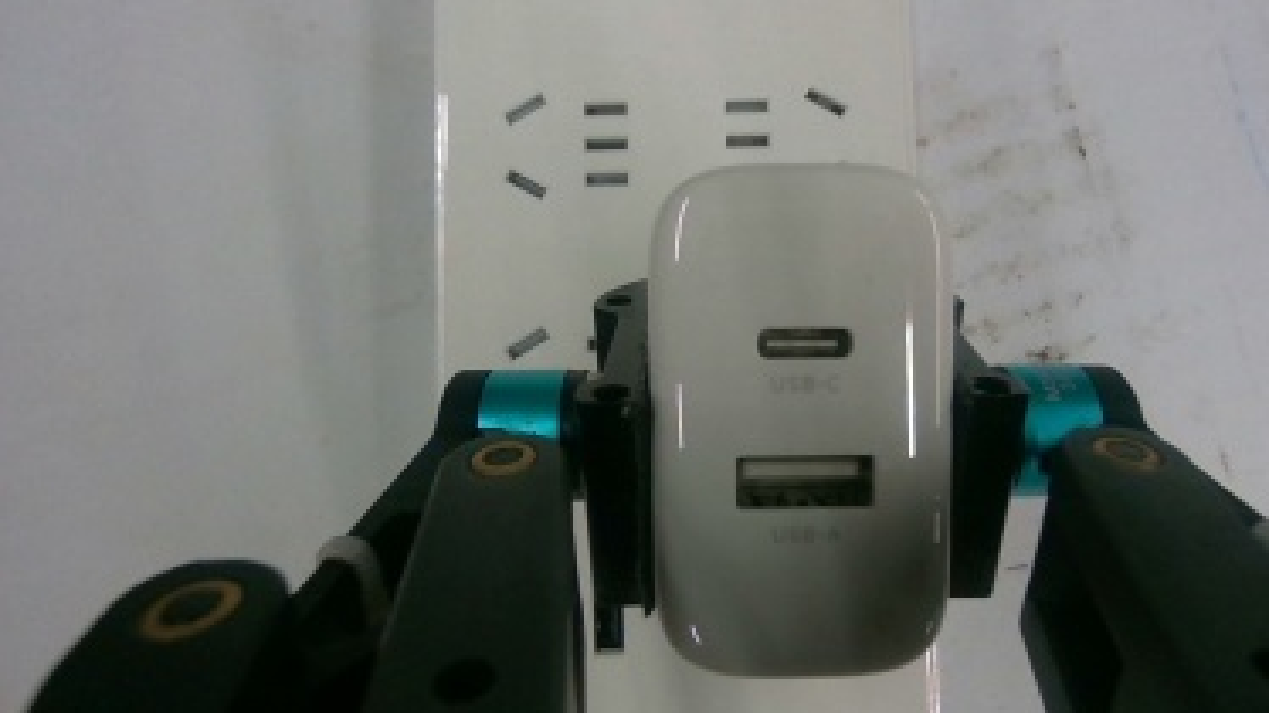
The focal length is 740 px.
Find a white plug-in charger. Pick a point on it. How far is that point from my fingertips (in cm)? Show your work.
Where the fingertips would meet: at (771, 435), depth: about 11.2 cm
White plug-in charger: at (799, 310), depth: about 8.8 cm
Ahead = object depth - fingertip depth = 8.8 - 11.2 = -2.4 cm
Right of the fingertips: about 0.1 cm
Down from the fingertips: about -1.7 cm
Total distance = sqrt(ahead^2 + right^2 + down^2) = sqrt((-2.4)^2 + 0.1^2 + (-1.7)^2) = 2.9 cm
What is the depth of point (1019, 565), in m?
0.16
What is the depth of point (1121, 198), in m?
0.16
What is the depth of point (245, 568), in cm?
6.1
